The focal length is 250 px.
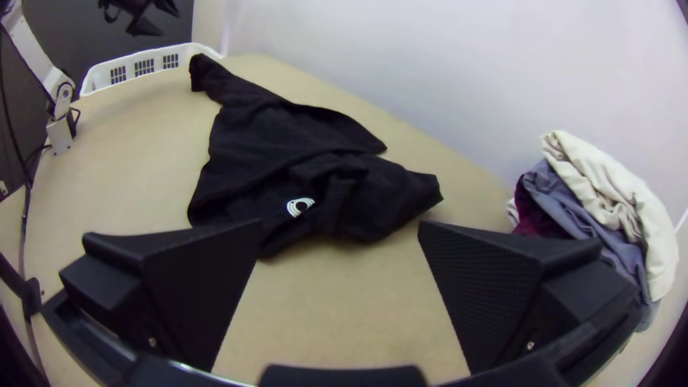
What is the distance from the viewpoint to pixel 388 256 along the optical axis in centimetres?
25.2

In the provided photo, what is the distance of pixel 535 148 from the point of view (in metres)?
0.426

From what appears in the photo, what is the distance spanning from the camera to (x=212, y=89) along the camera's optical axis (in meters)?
0.452

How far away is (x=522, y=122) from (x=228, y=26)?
49.63 inches

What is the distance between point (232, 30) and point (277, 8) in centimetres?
37.6

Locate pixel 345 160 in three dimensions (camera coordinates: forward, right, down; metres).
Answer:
(0.286, 0.001, -0.004)

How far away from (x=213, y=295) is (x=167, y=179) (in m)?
0.281

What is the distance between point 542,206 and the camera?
0.227m

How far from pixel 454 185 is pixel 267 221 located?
0.301 metres

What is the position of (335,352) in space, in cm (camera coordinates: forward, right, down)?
(16.0, -0.8, 15.5)

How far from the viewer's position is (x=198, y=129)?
14.43 inches

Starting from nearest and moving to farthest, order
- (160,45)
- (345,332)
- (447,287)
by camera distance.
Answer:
(447,287)
(345,332)
(160,45)

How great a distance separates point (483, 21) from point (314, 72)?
21.15 inches

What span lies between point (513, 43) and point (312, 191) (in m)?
0.494

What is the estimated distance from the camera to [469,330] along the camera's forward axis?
6.1cm

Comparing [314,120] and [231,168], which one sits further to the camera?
[314,120]

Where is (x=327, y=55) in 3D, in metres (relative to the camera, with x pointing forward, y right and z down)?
(0.702, -0.053, -0.333)

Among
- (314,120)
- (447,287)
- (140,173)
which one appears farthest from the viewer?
(314,120)

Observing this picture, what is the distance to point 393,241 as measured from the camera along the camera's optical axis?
271 mm

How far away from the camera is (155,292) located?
0.039 m

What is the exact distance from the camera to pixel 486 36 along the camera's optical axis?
41.1cm

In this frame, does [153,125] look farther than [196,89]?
No

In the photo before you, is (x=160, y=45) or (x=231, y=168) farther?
(x=160, y=45)
